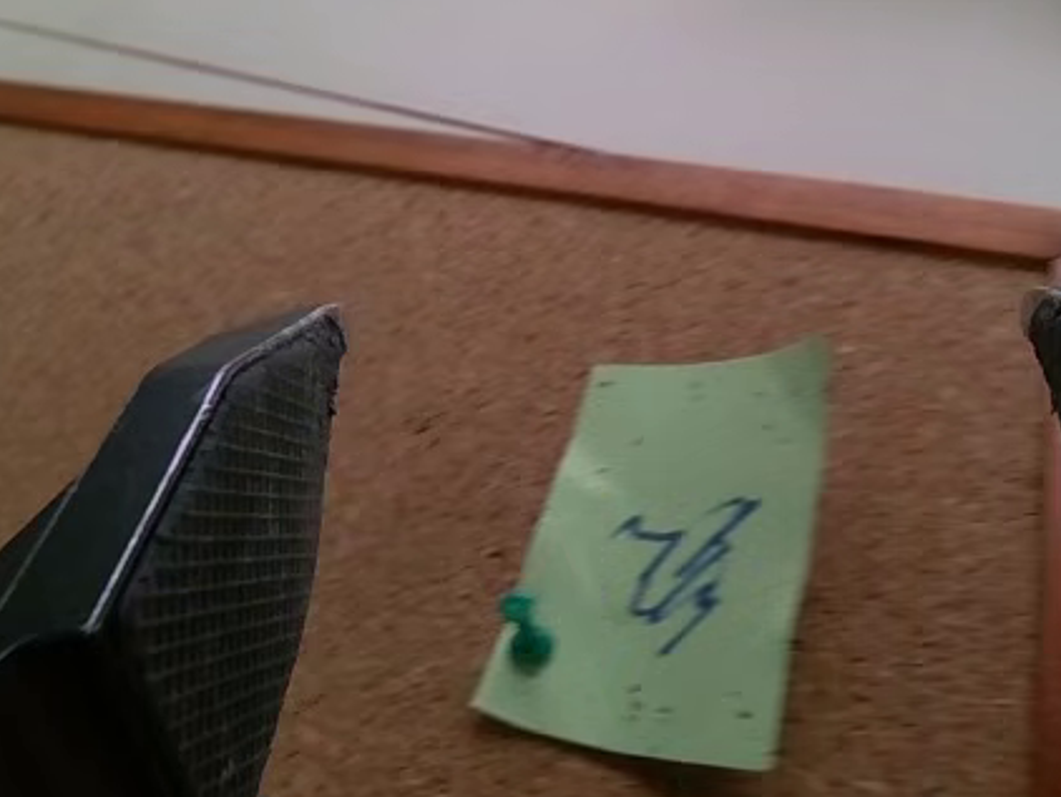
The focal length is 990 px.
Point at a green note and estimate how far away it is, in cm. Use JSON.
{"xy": [680, 554], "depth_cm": 17.3}
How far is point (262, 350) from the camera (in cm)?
8.3
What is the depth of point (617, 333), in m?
0.214
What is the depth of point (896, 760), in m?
0.145
